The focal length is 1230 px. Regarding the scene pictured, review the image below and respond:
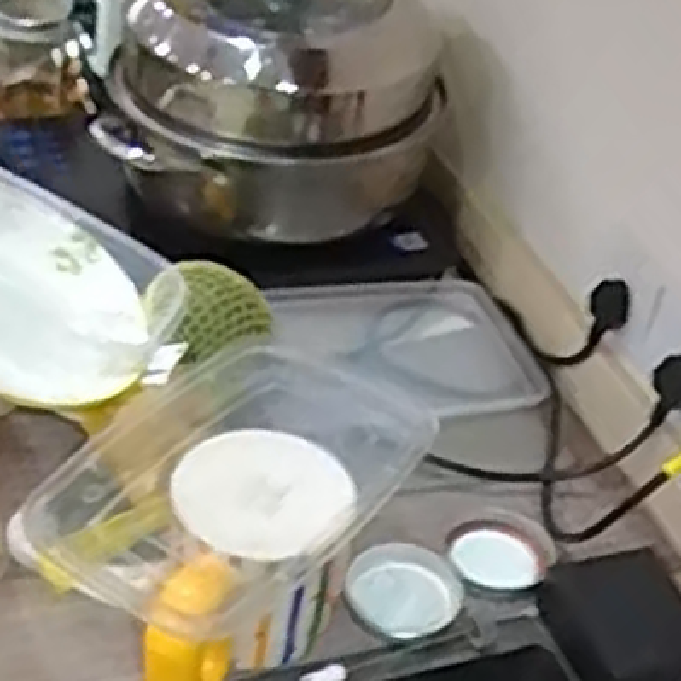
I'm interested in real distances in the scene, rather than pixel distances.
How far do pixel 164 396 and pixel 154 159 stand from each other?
0.208m

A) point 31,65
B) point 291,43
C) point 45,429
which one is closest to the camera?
point 45,429

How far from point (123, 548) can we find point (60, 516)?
0.073m

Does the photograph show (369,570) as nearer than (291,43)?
Yes

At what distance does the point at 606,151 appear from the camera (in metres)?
0.902

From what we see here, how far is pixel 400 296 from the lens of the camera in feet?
3.170

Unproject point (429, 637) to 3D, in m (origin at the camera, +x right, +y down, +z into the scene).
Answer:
(0.051, 0.171, 0.701)

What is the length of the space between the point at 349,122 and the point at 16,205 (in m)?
0.260

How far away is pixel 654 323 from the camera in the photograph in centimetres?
80.3

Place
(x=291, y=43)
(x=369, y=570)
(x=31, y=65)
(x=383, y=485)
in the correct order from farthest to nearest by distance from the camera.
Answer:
(x=31, y=65)
(x=291, y=43)
(x=369, y=570)
(x=383, y=485)

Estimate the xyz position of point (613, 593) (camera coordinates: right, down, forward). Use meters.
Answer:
(0.157, 0.146, 0.707)

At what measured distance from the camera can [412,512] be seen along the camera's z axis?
2.538ft

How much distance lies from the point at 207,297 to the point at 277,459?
0.163m

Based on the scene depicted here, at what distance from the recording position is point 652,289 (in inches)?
31.64

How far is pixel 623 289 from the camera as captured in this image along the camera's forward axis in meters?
0.829

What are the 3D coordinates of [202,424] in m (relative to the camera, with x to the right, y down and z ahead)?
(-0.080, 0.048, 0.708)

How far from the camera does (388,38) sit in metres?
0.891

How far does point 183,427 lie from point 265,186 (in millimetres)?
260

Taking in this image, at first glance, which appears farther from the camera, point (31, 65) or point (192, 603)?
point (31, 65)

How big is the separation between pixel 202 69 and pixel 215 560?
1.392 feet

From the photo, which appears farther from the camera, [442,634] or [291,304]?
[291,304]

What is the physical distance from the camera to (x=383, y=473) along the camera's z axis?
2.181ft

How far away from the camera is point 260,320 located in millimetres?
797
